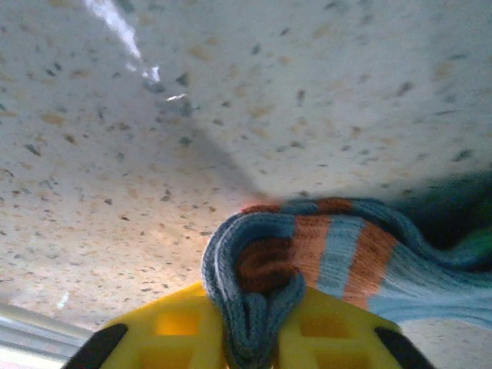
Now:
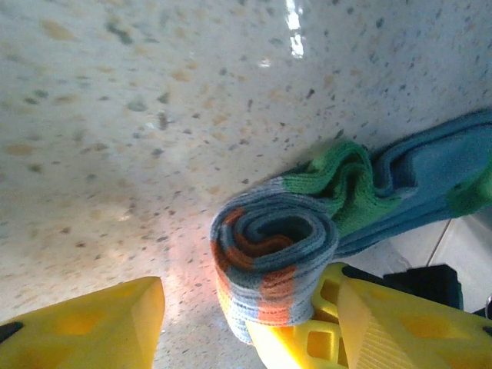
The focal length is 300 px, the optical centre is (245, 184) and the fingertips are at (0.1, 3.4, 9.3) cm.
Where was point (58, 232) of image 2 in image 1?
[102, 201]
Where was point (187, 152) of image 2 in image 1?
[222, 146]
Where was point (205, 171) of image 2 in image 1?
[247, 171]
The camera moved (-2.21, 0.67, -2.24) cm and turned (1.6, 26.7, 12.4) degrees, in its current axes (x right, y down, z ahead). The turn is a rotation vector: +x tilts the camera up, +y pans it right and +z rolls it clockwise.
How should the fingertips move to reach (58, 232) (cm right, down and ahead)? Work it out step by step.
In image 1: (102, 201)
Lens distortion: small
Corrected for the turn = (102, 201) rotated by (-1.6, -26.7, -12.4) degrees = (-128, 284)
Parallax in x = -128 − 58 = -186 px
Pixels from centre = -128 − 245 = -373 px
Depth = (focal length × move right − pixels from centre × move ahead) ÷ parallax = (300 × (-2.21) − (-373) × (-2.24)) ÷ (-186) = (-663 − 835.52) ÷ (-186) = -1498.52 ÷ (-186) = 8.1 cm
Right of the camera = (x − centre x) × depth ÷ focal length = (58 − 245) × 8.1 ÷ 300 = -5.0 cm
Down from the camera = (y − centre y) × depth ÷ focal length = (232 − 184) × 8.1 ÷ 300 = 1.3 cm
Offset = (right, down, depth) − fingertips = (-5.0, 1.3, 8.1) − (0.1, 3.4, 9.3) = (-5.1, -2.1, -1.2) cm
Would the fingertips close on that exact spot? no
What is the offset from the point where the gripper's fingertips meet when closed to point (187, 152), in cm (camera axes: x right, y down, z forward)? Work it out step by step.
In image 1: (222, 146)
Lens distortion: small
Corrected for the turn = (222, 146) rotated by (-1.6, -26.7, -12.4) degrees = (57, 173)
Parallax in x = 57 − 187 = -130 px
Pixels from centre = 57 − 245 = -188 px
Depth = (focal length × move right − pixels from centre × move ahead) ÷ parallax = (300 × (-2.21) − (-188) × (-2.24)) ÷ (-130) = (-663 − 421.12) ÷ (-130) = -1084.12 ÷ (-130) = 8.3 cm
Right of the camera = (x − centre x) × depth ÷ focal length = (187 − 245) × 8.3 ÷ 300 = -1.6 cm
Down from the camera = (y − centre y) × depth ÷ focal length = (152 − 184) × 8.3 ÷ 300 = -0.9 cm
Offset = (right, down, depth) − fingertips = (-1.6, -0.9, 8.3) − (0.1, 3.4, 9.3) = (-1.7, -4.3, -1.0) cm
Would the fingertips close on that exact spot? no
